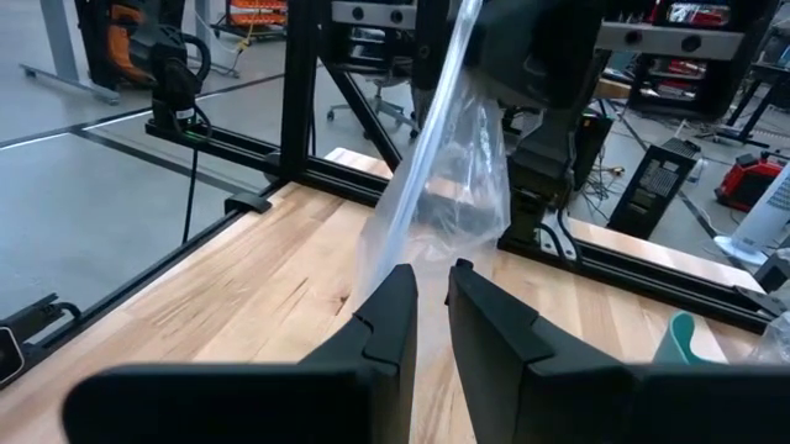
Input: How long is a straight line from the fingertips to the plastic bag located at (772, 350), in cm? Just the number.
Output: 34.0
